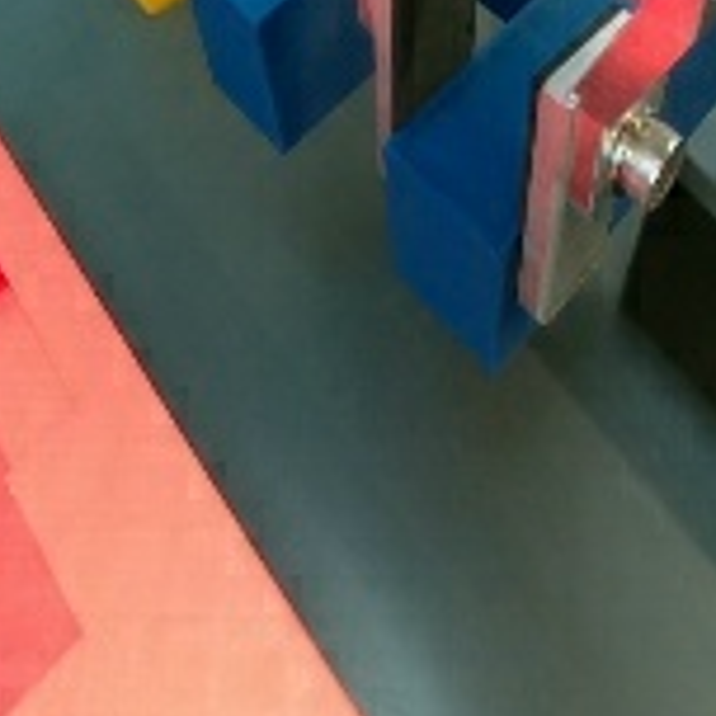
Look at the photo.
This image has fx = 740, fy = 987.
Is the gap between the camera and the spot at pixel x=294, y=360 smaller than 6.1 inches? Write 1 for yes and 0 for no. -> 0
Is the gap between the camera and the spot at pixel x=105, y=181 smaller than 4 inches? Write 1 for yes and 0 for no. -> 0
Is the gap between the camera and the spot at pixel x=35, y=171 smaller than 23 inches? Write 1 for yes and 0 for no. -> 1
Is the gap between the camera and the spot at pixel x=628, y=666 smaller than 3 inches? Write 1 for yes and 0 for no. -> 0
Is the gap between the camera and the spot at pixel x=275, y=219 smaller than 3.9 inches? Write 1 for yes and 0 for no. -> 0
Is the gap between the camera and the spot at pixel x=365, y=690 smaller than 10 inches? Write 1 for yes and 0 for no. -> 1
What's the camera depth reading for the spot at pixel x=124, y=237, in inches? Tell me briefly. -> It's about 9.6 inches away.
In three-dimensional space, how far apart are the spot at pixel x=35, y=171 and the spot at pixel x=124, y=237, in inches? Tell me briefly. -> Looks like 1.6 inches.
